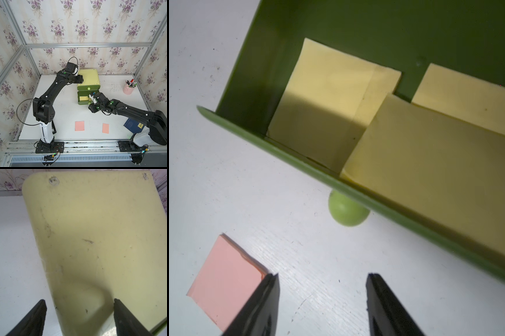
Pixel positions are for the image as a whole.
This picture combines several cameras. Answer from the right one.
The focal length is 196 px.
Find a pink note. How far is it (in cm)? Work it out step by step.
Pixel: (225, 277)
Endpoints: (201, 309), (246, 251)
Size in pixels = √((246 − 201)² + (309 − 251)²) = 73 px
True size ≈ 8.4 cm
Depth = focal length × true size / size in pixels = 196 × 8.4 / 73 = 22.6 cm
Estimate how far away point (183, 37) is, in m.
0.302
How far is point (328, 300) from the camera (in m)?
0.198
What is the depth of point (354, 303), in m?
0.192
